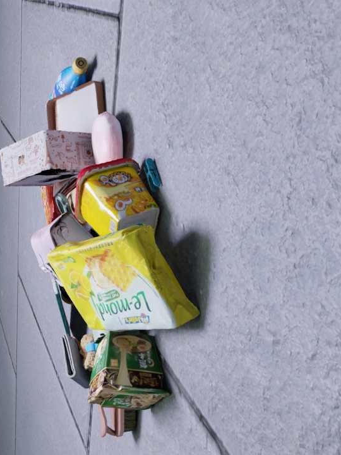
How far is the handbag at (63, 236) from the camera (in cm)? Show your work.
Opposite edges: (78, 220), (40, 266)
Actual size ≈ 12.7 cm
Size in the image = √((78 − 40)² + (266 − 220)²) = 60 px
Focal length ≈ 580 px
Distance = focal length × actual size / size in the image = 580 × 12.7 / 60 = 122.8 cm
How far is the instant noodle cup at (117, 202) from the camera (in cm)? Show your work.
Opposite edges: (74, 210), (159, 209)
Actual size ≈ 13.9 cm
Size in the image = √((159 − 74)² + (210 − 209)²) = 85 px
Distance = focal length × actual size / size in the image = 580 × 13.9 / 85 = 94.8 cm
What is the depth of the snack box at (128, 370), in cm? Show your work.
Opposite edges: (88, 393), (169, 393)
Actual size ≈ 13.5 cm
Size in the image = 169 − 88 = 81 px
Distance = focal length × actual size / size in the image = 580 × 13.5 / 81 = 96.7 cm
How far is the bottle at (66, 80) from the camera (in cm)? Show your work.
Opposite edges: (49, 98), (88, 64)
Actual size ≈ 11.4 cm
Size in the image = √((88 − 49)² + (98 − 64)²) = 52 px
Distance = focal length × actual size / size in the image = 580 × 11.4 / 52 = 127.2 cm
